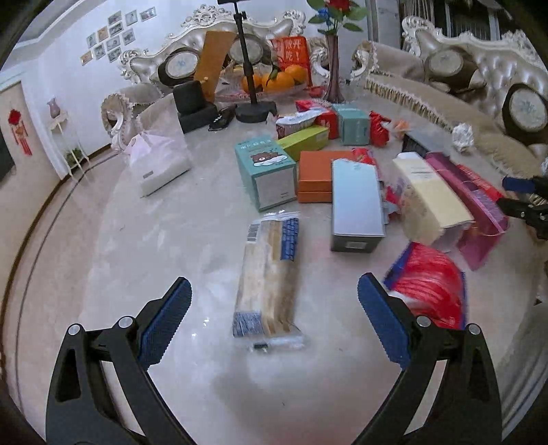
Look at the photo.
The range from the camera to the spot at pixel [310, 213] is 214 mm.
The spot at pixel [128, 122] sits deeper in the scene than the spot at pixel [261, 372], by 930 mm.
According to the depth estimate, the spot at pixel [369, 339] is 121 mm from the camera.
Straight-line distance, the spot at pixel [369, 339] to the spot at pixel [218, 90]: 856 mm.
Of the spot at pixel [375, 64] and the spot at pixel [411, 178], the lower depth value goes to the spot at pixel [411, 178].
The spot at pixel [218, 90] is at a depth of 677 mm.
